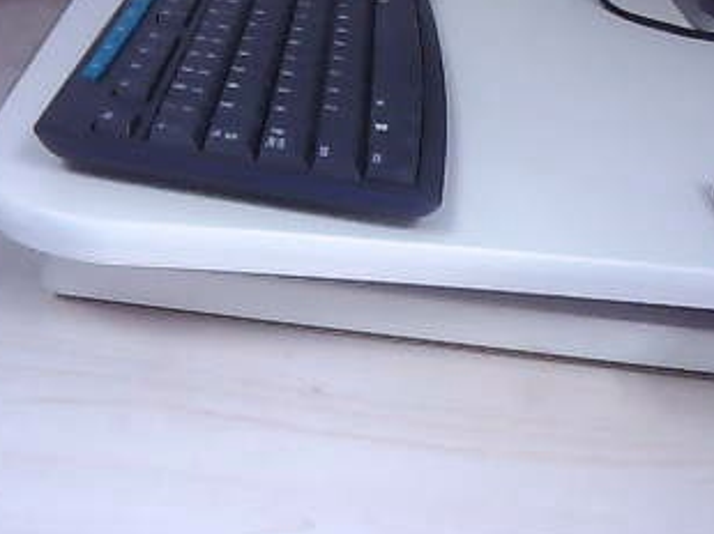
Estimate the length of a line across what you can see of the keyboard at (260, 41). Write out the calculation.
Real size ≈ 15.5 cm
Endpoints: (113, 18), (440, 70)
Apparent size = √((440 - 113)² + (70 - 18)²) = 331 px
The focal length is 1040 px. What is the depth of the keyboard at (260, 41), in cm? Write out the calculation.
Depth = focal length · real size / apparent size = 1040 · 15.5 / 331 = 48.7 cm
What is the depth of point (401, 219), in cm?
40.2
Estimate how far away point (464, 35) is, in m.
0.596
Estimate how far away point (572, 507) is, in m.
0.364
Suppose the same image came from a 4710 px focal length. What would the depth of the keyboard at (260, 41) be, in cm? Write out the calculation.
Depth = focal length · real size / apparent size = 4710 · 15.5 / 331 = 220.6 cm
